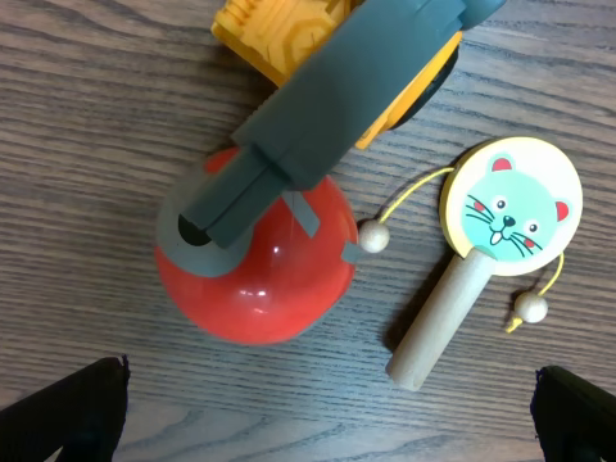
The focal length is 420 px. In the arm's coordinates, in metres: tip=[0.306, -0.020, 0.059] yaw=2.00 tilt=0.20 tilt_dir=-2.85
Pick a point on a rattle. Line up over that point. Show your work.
Rattle: pixel (512, 191)
Spot straight below the gripper: (327, 274)
Gap right in the image ≈ 0.065 m
Gap up in the image ≈ 0.034 m
Image right, in the arm's axes = (cos(yaw), sin(yaw)) = (cos(2.00), sin(2.00)) = (-0.416, 0.909)
Image up, in the arm's axes = (-sin(yaw), cos(yaw)) = (-0.909, -0.416)
Move = gap right · image right + gap up · image up = 0.065 · (-0.416, 0.909) + 0.034 · (-0.909, -0.416) = (-0.058, 0.045) m
Goal = tip + move = (0.306, -0.020) + (-0.058, 0.045) = (0.248, 0.025) m
Distance to move = √((-0.058)² + 0.045²) = 0.073 m
Already lined up (within 0.02 m)? 0.073 ≥ 0.02, so no
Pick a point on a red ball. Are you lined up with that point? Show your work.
Red ball: pixel (256, 306)
Spot straight below the gripper: (327, 274)
Gap right in the image ≈ -0.017 m
Gap up in the image ≈ 0.012 m (measured in the arm's xy plane; from this camera angle, the point appears below the landing spot)
Image right, in the arm's axes = (cos(yaw), sin(yaw)) = (cos(2.00), sin(2.00)) = (-0.416, 0.909)
Image up, in the arm's axes = (-sin(yaw), cos(yaw)) = (-0.909, -0.416)
Move = gap right · image right + gap up · image up = -0.017 · (-0.416, 0.909) + 0.012 · (-0.909, -0.416) = (-0.004, -0.020) m
Goal = tip + move = (0.306, -0.020) + (-0.004, -0.020) = (0.302, -0.040) m
Distance to move = √((-0.004)² + (-0.020)²) = 0.02040 m
Lined up (within 0.02 m)? 0.02040 ≥ 0.02, so no
